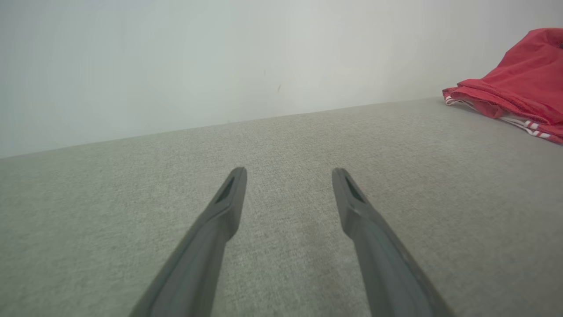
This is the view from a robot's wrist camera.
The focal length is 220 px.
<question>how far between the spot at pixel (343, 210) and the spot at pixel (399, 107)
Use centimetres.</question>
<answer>About 33.3 centimetres.</answer>
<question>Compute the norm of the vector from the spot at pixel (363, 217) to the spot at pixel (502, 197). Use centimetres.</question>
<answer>About 16.0 centimetres.</answer>
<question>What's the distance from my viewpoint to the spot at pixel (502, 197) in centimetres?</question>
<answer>About 15.5 centimetres.</answer>
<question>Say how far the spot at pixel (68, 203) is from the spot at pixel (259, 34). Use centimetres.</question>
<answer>About 39.7 centimetres.</answer>
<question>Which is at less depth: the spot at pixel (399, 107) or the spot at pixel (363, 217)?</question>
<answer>The spot at pixel (363, 217).</answer>
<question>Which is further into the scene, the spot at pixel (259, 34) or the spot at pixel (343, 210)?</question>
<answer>The spot at pixel (259, 34).</answer>
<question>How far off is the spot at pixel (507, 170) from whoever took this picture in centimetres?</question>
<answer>About 18.6 centimetres.</answer>
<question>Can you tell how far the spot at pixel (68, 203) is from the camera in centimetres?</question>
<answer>About 14.5 centimetres.</answer>
